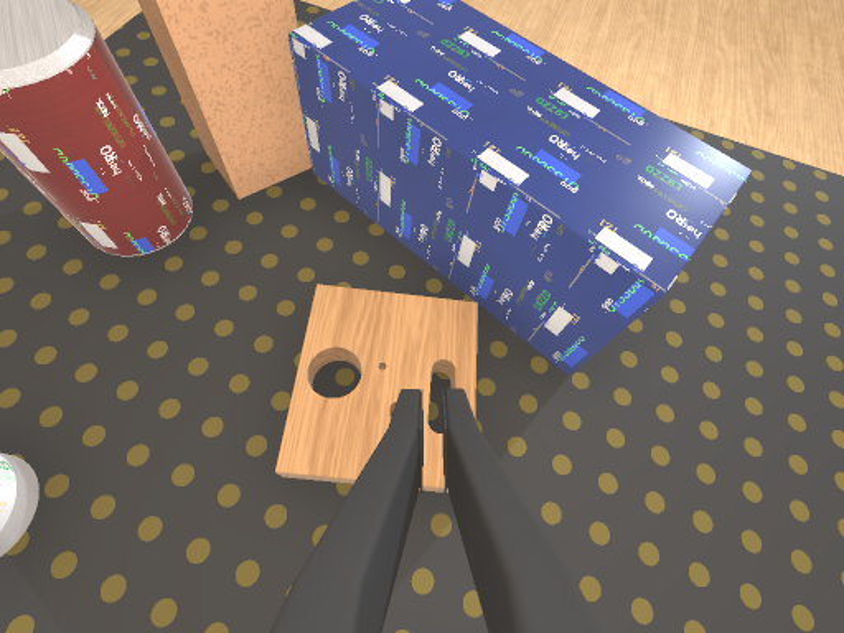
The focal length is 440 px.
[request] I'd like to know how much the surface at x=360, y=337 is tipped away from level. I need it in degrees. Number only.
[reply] 0
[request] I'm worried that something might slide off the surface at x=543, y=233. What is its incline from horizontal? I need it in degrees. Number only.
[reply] 90
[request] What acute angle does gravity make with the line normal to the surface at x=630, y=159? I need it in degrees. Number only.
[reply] 0
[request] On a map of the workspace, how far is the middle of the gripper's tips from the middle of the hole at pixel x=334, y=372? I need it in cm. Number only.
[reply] 6.1
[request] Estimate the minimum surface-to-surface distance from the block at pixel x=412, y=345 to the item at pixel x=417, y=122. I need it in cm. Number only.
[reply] 1.0
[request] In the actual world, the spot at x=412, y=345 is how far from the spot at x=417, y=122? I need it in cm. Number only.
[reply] 11.4
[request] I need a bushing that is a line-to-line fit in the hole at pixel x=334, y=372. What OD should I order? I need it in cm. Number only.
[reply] 2.9
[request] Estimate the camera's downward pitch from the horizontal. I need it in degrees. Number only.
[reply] 63
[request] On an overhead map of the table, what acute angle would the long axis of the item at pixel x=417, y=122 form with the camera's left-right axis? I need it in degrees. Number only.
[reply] 42
